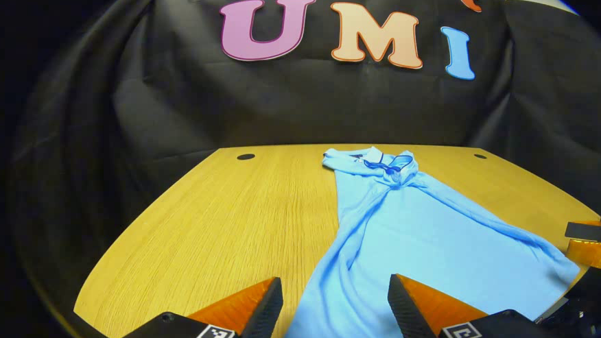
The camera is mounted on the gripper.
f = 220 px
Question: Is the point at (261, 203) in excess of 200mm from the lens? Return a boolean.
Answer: True

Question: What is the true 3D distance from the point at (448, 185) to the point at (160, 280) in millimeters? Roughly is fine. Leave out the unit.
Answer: 547

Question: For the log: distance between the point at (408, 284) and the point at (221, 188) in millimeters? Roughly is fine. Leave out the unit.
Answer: 402

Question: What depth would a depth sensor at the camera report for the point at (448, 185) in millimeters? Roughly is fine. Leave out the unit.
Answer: 396

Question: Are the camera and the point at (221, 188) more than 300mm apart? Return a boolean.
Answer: True

